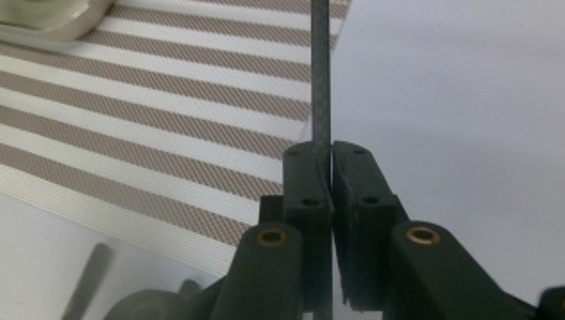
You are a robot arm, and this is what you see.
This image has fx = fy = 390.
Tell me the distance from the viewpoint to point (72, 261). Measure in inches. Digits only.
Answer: 7.5
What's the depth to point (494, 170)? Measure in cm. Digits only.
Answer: 16.5
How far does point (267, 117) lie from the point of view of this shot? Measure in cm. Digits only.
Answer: 20.0
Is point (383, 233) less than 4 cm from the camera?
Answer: no
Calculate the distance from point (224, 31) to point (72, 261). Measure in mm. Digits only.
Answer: 149
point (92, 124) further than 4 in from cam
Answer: yes
